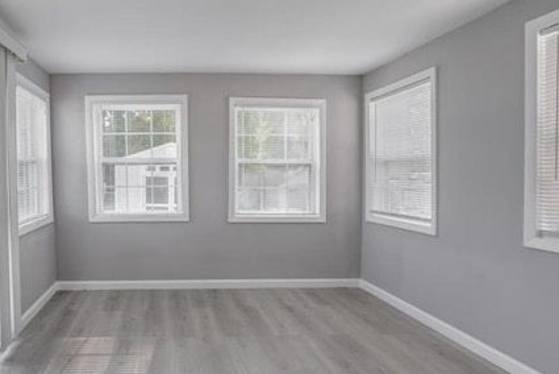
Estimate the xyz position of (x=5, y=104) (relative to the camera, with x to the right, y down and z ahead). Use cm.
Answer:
(-206, -61, 290)

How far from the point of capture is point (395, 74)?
436 centimetres

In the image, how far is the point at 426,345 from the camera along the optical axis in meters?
3.50

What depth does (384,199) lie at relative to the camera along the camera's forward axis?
4.70 m

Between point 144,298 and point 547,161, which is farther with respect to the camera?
point 144,298

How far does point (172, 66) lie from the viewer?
431 centimetres

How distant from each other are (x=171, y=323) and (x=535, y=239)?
2.82 meters

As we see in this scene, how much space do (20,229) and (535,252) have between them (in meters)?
3.85

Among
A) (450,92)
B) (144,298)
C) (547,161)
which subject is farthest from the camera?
(144,298)

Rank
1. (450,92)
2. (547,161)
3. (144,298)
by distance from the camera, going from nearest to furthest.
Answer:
(547,161) < (450,92) < (144,298)

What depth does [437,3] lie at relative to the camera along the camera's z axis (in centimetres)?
290

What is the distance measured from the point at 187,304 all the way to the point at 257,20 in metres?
2.79

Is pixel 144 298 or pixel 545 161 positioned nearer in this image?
pixel 545 161

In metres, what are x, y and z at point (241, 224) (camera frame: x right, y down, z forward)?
(-0.46, 0.43, 4.87)

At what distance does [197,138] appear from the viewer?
4691 mm

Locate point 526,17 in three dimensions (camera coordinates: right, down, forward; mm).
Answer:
(1569, -1093, 2833)

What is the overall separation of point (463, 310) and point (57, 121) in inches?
170

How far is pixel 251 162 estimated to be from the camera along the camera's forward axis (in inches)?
193

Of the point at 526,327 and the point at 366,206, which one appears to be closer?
the point at 526,327

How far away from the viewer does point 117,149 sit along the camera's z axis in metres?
4.61

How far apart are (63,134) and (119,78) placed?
885 mm

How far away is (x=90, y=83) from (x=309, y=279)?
11.0 ft

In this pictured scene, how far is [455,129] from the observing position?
3550 millimetres
